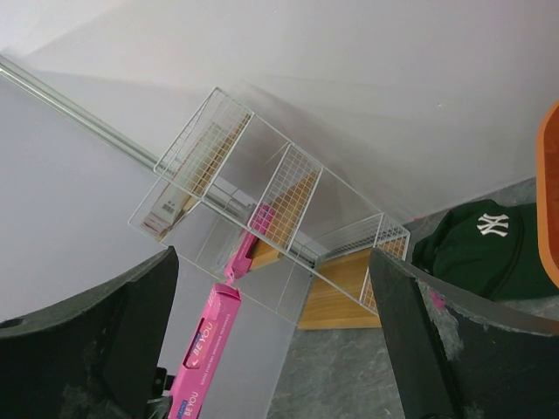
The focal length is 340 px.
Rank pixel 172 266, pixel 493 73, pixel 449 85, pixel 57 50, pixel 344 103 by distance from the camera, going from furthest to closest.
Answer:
pixel 57 50
pixel 344 103
pixel 449 85
pixel 493 73
pixel 172 266

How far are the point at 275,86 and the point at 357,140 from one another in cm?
17.4

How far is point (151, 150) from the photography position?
2.916 ft

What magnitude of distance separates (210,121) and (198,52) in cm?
11.8

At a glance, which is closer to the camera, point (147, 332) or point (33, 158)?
point (147, 332)

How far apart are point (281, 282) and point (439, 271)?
0.535 m

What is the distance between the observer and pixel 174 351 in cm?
78.1

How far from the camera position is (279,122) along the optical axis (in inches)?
25.66

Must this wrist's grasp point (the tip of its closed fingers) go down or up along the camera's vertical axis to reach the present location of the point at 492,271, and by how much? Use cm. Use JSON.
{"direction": "down", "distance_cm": 6.1}

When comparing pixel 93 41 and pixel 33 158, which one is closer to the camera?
pixel 93 41

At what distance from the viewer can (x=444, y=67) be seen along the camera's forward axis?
1.516 ft

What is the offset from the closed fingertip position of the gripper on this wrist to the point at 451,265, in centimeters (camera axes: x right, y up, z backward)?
(25.1, -5.9, -33.9)

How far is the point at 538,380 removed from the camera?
5.6cm

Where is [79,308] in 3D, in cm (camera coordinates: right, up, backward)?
(-4.9, -2.4, -8.4)

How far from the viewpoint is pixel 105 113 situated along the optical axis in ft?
2.738

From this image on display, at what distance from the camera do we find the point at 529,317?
3.10 inches

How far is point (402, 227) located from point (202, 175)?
433 millimetres

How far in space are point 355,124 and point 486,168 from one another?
9.01 inches

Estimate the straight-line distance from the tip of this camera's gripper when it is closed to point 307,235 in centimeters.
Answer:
79.4

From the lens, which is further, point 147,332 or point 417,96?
point 417,96

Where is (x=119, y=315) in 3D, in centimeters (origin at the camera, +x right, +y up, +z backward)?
(-4.4, -2.9, -9.3)

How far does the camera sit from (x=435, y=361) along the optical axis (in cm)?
9.1

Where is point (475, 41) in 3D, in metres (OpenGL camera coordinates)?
(0.248, 0.212, -0.424)

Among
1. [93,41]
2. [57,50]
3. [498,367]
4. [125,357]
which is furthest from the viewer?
[57,50]

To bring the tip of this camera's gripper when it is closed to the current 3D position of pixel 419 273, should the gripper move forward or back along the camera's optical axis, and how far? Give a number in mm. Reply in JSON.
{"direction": "back", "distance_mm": 37}

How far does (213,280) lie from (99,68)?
55.1 cm

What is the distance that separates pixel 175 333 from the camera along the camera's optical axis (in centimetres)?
79.4
